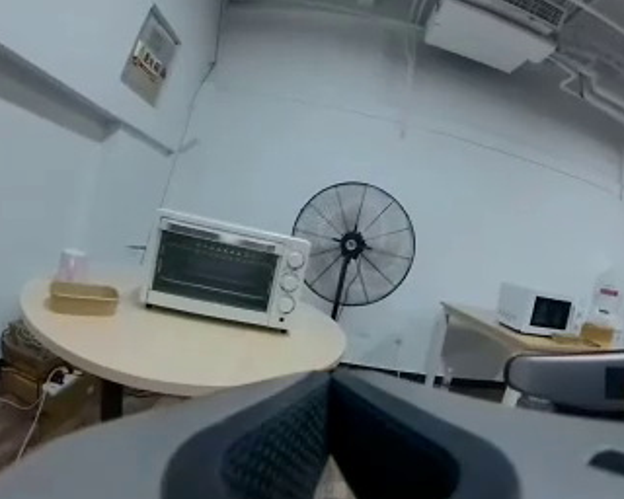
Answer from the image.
the surface at 88,310 observed depth = 1.9 ft
the surface at 568,36 z-depth = 5.1 ft
the surface at 484,289 camera depth = 7.3 ft
the surface at 572,408 ↔ the surface at 568,36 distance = 10.0 ft
the surface at 572,408 distance from lens = 0.4 ft
the surface at 529,170 ↔ the surface at 484,289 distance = 3.8 ft
Distance (the surface at 488,71, the surface at 254,96) = 7.0 ft
